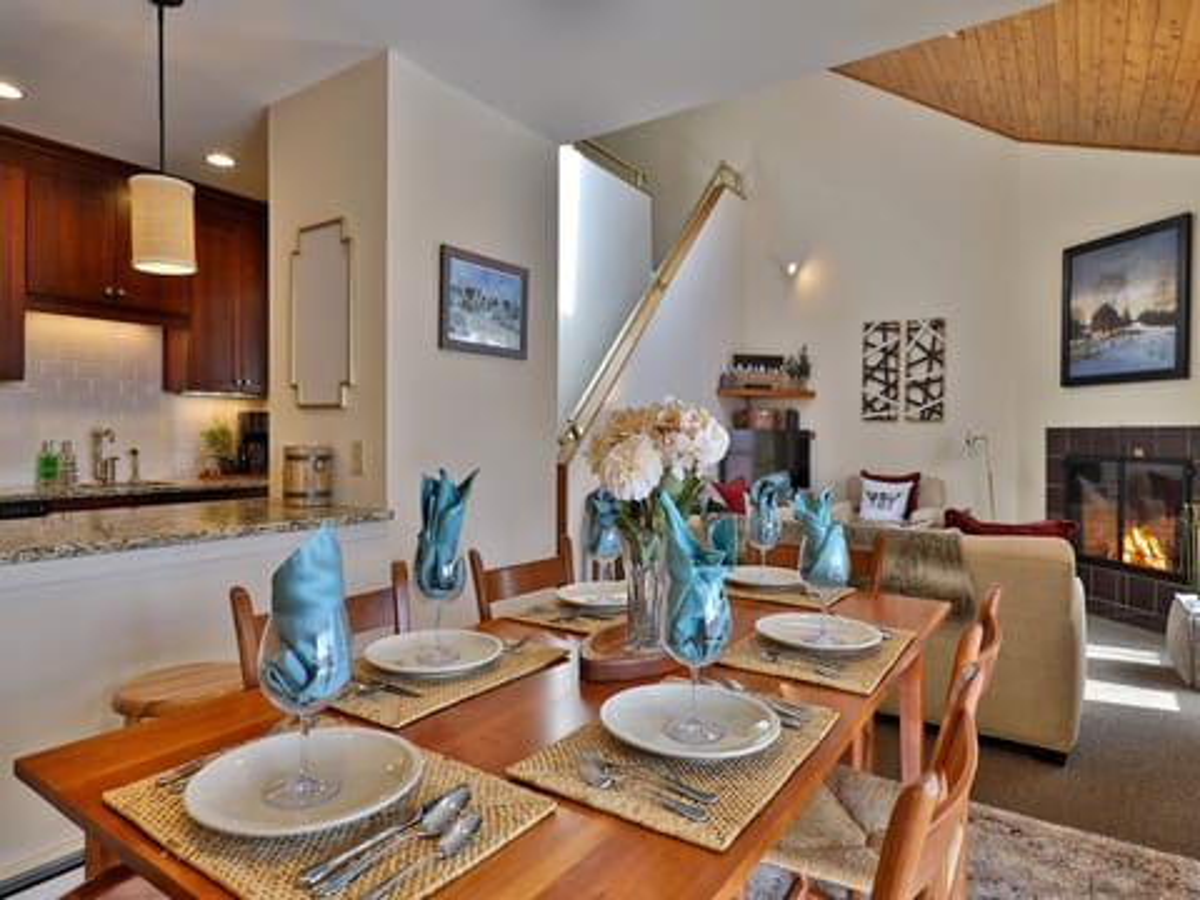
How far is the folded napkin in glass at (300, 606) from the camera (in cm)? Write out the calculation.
Endpoints: (307, 536), (307, 712)
Physical size ≈ 20.8 cm
Size in pixels = 712 - 536 = 176 px
Focal length ≈ 720 px
Depth = focal length · physical size / size in pixels = 720 · 20.8 / 176 = 85.1 cm
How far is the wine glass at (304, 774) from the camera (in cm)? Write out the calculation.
Endpoints: (273, 618), (273, 807)
Physical size ≈ 22.4 cm
Size in pixels = 807 - 618 = 189 px
Depth = focal length · physical size / size in pixels = 720 · 22.4 / 189 = 85.3 cm
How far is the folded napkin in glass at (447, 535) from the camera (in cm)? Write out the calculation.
Endpoints: (448, 472), (432, 599)
Physical size ≈ 25.4 cm
Size in pixels = √((448 - 432)² + (599 - 472)²) = 128 px
Depth = focal length · physical size / size in pixels = 720 · 25.4 / 128 = 142.9 cm
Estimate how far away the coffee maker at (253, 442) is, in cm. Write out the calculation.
Endpoints: (254, 410), (252, 474)
Physical size ≈ 39.6 cm
Size in pixels = √((254 - 252)² + (474 - 410)²) = 64 px
Depth = focal length · physical size / size in pixels = 720 · 39.6 / 64 = 445.5 cm
